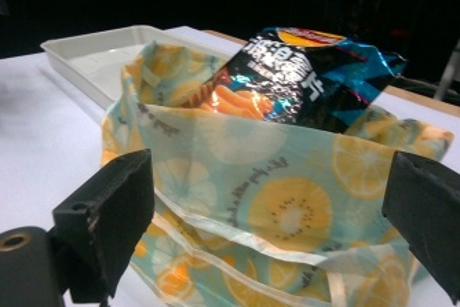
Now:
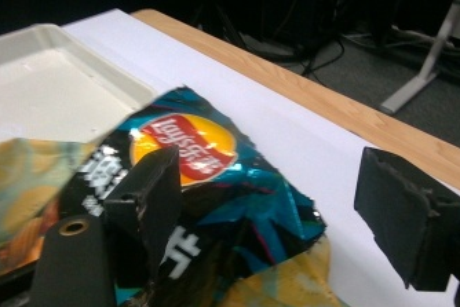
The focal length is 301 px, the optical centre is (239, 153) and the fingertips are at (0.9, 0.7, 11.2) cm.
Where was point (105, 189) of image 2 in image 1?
[263, 54]
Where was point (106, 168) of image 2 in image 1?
[263, 45]
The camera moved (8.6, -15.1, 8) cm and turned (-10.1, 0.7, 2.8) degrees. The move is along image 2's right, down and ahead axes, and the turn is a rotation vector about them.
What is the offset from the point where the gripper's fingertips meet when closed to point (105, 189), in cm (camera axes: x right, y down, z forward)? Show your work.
Same point in image 1: (263, 54)
Lens distortion: small
Corrected for the turn = (263, 54) rotated by (10.1, -0.7, -2.8) degrees = (254, -10)
Parallax in y = -10 − 189 = -199 px
Pixels from centre = -10 − 153 = -163 px
Depth = (focal length × move down − pixels from centre × move ahead) ÷ parallax = (301 × (-15.1) − (-163) × 8) ÷ (-199) = (-4545.1 − (-1304)) ÷ (-199) = -3241.1 ÷ (-199) = 16.3 cm
Right of the camera = (x − centre x) × depth ÷ focal length = (105 − 239) × 16.3 ÷ 301 = -7.3 cm
Down from the camera = (y − centre y) × depth ÷ focal length = (189 − 153) × 16.3 ÷ 301 = 1.9 cm
From the fingertips = (right, down, depth) − fingertips = (-7.3, 1.9, 16.3) − (0.9, 0.7, 11.2) = (-8.2, 1.2, 5.1) cm
Between the fingers? no
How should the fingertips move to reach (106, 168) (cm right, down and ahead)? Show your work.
Same point in image 1: (263, 45)
Lens distortion: small
Corrected for the turn = (263, 45) rotated by (10.1, -0.7, -2.8) degrees = (254, -21)
Parallax in y = -21 − 168 = -189 px
Pixels from centre = -21 − 153 = -174 px
Depth = (focal length × move down − pixels from centre × move ahead) ÷ parallax = (301 × (-15.1) − (-174) × 8) ÷ (-189) = (-4545.1 − (-1392)) ÷ (-189) = -3153.1 ÷ (-189) = 16.7 cm
Right of the camera = (x − centre x) × depth ÷ focal length = (106 − 239) × 16.7 ÷ 301 = -7.4 cm
Down from the camera = (y − centre y) × depth ÷ focal length = (168 − 153) × 16.7 ÷ 301 = 0.8 cm
From the fingertips = (right, down, depth) − fingertips = (-7.4, 0.8, 16.7) − (0.9, 0.7, 11.2) = (-8.3, 0.1, 5.5) cm
Between the fingers? no
